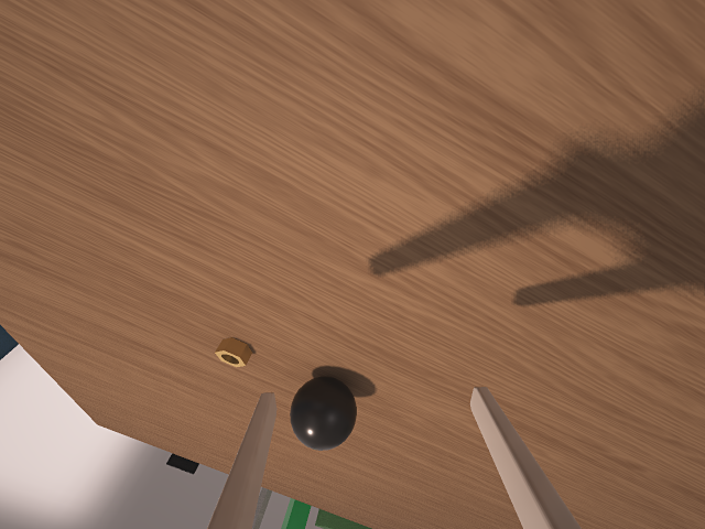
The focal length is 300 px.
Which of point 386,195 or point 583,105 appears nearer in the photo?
point 583,105

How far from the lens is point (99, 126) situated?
0.108 m

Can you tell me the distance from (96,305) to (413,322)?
23.0 centimetres

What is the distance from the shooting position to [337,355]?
18.4cm

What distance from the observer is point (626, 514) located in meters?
0.255

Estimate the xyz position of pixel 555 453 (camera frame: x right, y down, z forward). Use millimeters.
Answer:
(138, 128, 205)

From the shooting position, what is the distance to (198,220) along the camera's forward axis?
130mm

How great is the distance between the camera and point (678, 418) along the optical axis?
144mm

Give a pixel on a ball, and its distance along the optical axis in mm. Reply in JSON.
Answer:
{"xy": [323, 413], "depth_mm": 176}

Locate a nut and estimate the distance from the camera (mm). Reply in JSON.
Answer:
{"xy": [234, 349], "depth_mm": 198}

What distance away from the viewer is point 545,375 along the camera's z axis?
0.480ft

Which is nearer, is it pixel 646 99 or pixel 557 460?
pixel 646 99

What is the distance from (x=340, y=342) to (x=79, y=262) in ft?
0.538

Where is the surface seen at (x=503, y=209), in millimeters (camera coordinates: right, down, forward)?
(46, -17, 93)

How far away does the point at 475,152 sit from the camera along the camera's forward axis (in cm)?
8.3

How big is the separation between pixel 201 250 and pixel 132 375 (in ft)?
0.924

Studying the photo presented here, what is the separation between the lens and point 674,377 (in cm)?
12.5

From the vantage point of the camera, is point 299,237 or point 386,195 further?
point 299,237

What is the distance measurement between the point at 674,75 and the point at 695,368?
0.119 meters
